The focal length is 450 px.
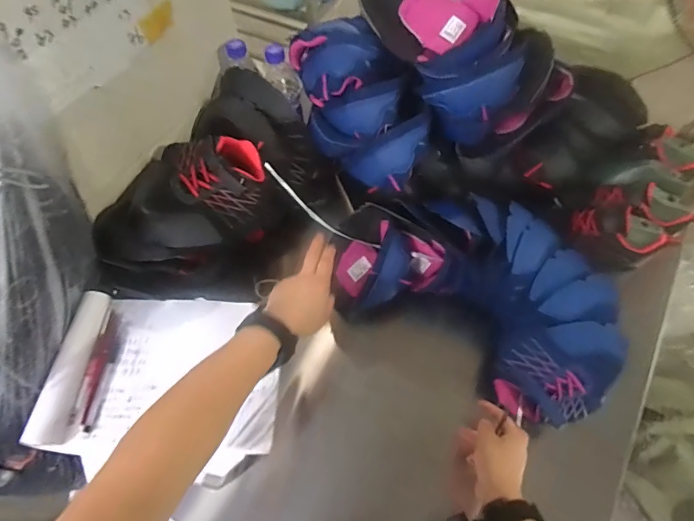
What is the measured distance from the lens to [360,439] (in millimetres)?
936

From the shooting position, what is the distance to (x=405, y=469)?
34.77 inches

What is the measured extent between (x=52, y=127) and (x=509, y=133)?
637 millimetres

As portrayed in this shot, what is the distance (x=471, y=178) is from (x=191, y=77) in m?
0.49

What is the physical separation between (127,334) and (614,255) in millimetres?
736

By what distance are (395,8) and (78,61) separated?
0.42 metres

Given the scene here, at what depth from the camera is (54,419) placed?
0.53m

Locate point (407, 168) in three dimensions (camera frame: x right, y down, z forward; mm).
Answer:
(93, -143, 689)

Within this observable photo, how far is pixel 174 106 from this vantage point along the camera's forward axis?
69.5 centimetres

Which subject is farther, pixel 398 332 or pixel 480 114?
pixel 398 332

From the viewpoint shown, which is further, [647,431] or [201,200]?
[647,431]

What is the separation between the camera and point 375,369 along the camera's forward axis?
3.103 ft

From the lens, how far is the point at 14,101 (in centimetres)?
48.2

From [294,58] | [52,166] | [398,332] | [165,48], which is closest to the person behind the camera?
[52,166]

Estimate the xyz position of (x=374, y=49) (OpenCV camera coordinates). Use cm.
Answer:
(3.9, -29.7, 62.9)

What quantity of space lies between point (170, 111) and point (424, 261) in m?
0.46

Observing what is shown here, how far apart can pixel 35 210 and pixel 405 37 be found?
0.54m

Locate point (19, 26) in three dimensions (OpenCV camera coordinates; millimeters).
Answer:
(-340, -243, 463)

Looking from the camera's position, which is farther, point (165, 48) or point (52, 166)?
point (165, 48)

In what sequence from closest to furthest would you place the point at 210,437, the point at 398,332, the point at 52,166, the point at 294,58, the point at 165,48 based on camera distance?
the point at 210,437 → the point at 52,166 → the point at 165,48 → the point at 294,58 → the point at 398,332

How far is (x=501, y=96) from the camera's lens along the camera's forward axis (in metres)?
0.67

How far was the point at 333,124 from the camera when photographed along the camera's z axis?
69.4cm

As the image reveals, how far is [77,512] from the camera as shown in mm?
311
